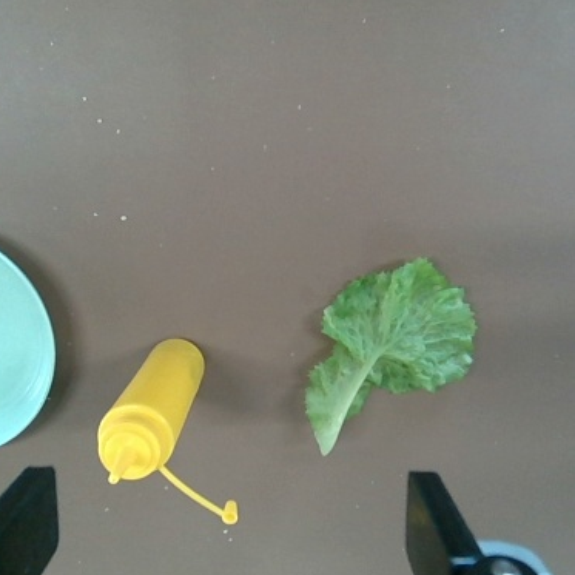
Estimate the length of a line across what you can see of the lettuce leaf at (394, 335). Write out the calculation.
True span ~ 14.4 cm
Endpoints: (308, 385), (463, 297)
Span in the image = sqrt((463 - 308)**2 + (385 - 297)**2) = 178 px
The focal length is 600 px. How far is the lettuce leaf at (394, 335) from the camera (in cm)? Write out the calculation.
Depth = focal length * true span / span in the image = 600 * 14.4 / 178 = 48.5 cm
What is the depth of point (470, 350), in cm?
48.9
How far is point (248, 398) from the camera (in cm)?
50.8
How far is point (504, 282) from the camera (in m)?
0.481
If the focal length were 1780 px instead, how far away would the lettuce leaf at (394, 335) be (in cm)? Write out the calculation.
Depth = focal length * true span / span in the image = 1780 * 14.4 / 178 = 144.0 cm
